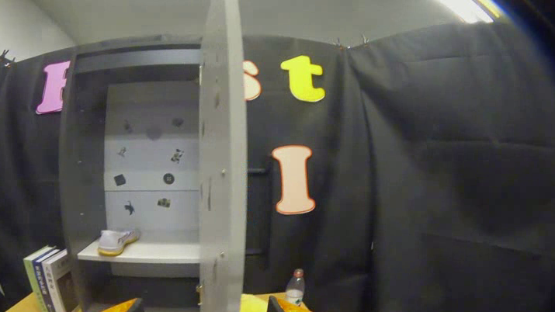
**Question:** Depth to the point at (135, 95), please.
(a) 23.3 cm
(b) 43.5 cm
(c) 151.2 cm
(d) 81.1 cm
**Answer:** d

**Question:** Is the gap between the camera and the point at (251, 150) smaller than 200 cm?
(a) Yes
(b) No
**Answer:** a

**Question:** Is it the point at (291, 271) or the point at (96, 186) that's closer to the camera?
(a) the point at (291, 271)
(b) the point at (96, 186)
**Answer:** b

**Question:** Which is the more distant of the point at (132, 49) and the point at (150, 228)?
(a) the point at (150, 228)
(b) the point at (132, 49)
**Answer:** a

